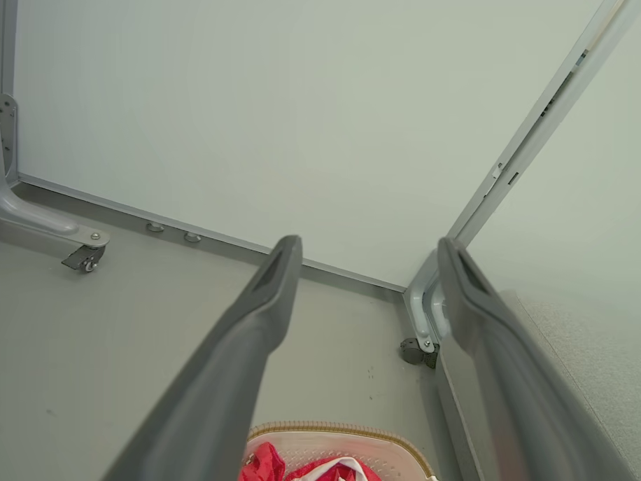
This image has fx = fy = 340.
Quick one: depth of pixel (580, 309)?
Depth: 61.8 centimetres.
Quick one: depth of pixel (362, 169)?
Depth: 75.4 centimetres.
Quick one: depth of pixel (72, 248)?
Depth: 69.9 centimetres.
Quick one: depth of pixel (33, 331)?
Depth: 59.1 centimetres.
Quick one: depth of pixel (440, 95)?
Depth: 66.8 centimetres.
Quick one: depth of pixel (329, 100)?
Depth: 67.2 centimetres.
